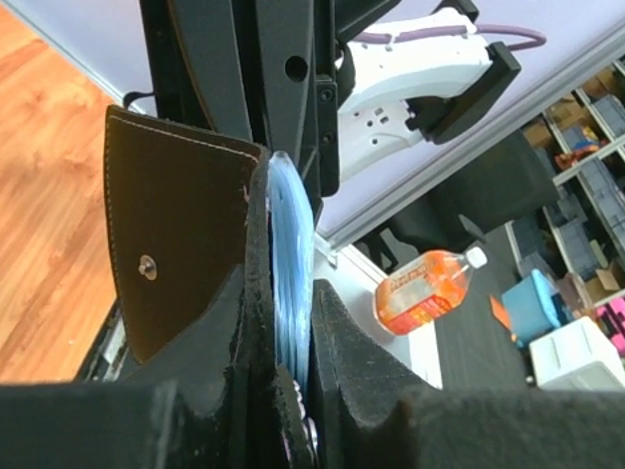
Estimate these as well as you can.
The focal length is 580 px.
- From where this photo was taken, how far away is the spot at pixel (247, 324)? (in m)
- Roughly 0.103 metres.
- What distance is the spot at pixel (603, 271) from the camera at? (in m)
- Roughly 4.555 metres.
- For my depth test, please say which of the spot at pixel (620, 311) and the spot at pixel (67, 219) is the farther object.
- The spot at pixel (620, 311).
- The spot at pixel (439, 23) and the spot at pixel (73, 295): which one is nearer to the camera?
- The spot at pixel (439, 23).
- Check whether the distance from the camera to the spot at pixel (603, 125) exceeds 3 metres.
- Yes.
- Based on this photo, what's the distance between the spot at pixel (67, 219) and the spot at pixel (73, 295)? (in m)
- Roughly 0.093 metres.
